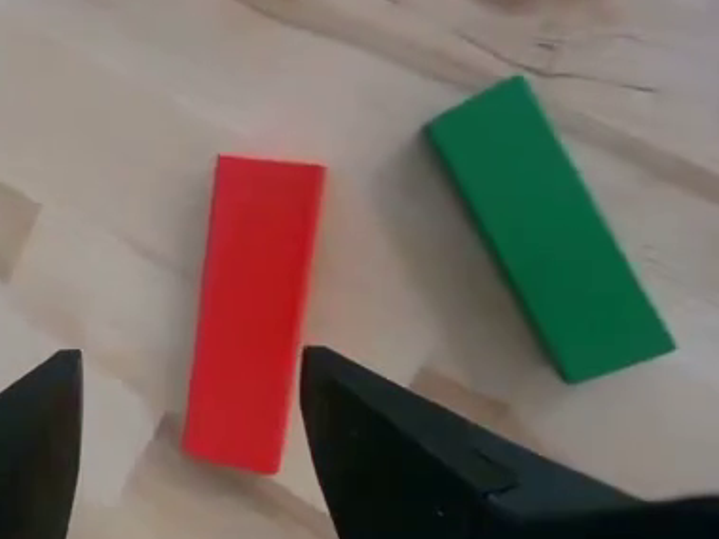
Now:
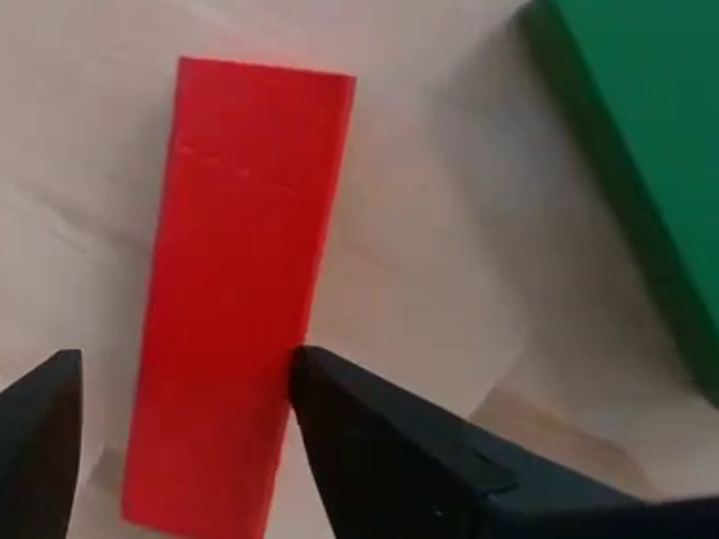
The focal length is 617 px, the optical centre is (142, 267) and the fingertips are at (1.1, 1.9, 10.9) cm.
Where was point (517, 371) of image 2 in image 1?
[435, 354]
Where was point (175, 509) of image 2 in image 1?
[216, 444]
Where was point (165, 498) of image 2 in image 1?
[209, 436]
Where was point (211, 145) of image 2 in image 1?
[235, 209]
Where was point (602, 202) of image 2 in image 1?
[480, 246]
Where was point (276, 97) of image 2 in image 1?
[273, 179]
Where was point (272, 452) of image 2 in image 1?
[284, 404]
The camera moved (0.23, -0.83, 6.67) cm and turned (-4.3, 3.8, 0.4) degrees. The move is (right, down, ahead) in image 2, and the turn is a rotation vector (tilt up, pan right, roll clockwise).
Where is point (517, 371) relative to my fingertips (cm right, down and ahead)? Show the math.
In image 1: (435, 354)
Lens distortion: small
Corrected for the turn = (435, 354) rotated by (4.3, -3.8, -0.4) degrees = (385, 304)
Parallax in x = 385 − 517 = -132 px
Pixels from centre = 385 − 142 = 243 px
Depth = (focal length × move right − pixels from centre × move ahead) ÷ parallax = (617 × 0.23 − 243 × 6.67) ÷ (-132) = (141.91 − 1620.81) ÷ (-132) = -1478.9 ÷ (-132) = 11.2 cm
Right of the camera = (x − centre x) × depth ÷ focal length = (517 − 142) × 11.2 ÷ 617 = 6.8 cm
Down from the camera = (y − centre y) × depth ÷ focal length = (371 − 267) × 11.2 ÷ 617 = 1.9 cm
Offset = (right, down, depth) − fingertips = (6.8, 1.9, 11.2) − (1.1, 1.9, 10.9) = (5.7, 0.0, 0.3) cm
Between the fingers? no
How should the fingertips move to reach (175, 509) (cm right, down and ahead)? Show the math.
In image 1: (216, 444)
Lens distortion: small
Corrected for the turn = (216, 444) rotated by (4.3, -3.8, -0.4) degrees = (175, 394)
Parallax in y = 394 − 509 = -115 px
Pixels from centre = 394 − 267 = 127 px
Depth = (focal length × move down − pixels from centre × move ahead) ÷ parallax = (617 × (-0.83) − 127 × 6.67) ÷ (-115) = (-512.11 − 847.09) ÷ (-115) = -1359.2 ÷ (-115) = 11.8 cm
Right of the camera = (x − centre x) × depth ÷ focal length = (175 − 142) × 11.8 ÷ 617 = 0.6 cm
Down from the camera = (y − centre y) × depth ÷ focal length = (509 − 267) × 11.8 ÷ 617 = 4.6 cm
Offset = (right, down, depth) − fingertips = (0.6, 4.6, 11.8) − (1.1, 1.9, 10.9) = (-0.5, 2.7, 0.9) cm
Between the fingers? no
